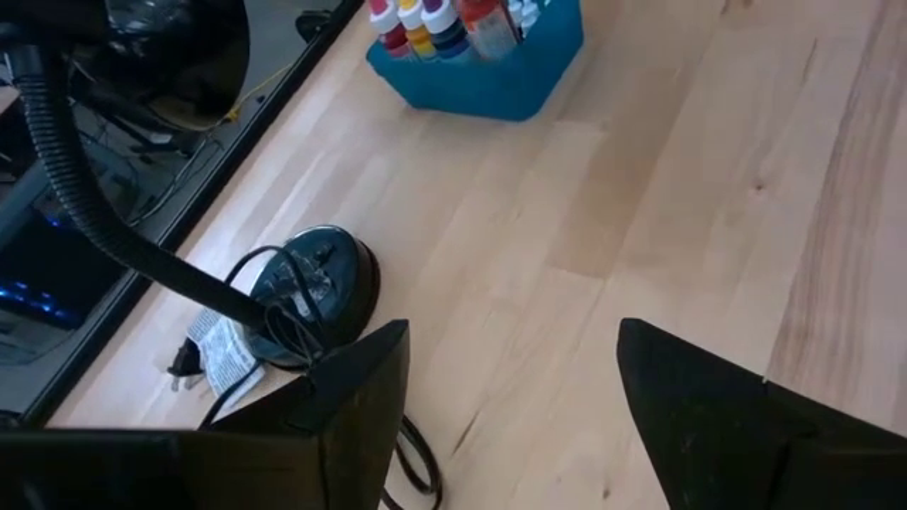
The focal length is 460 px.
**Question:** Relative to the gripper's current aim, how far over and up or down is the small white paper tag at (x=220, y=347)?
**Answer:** Left by 22.0 cm / down by 15.4 cm

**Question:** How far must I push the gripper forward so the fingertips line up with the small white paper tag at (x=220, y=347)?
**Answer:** Approx. 25.4 cm

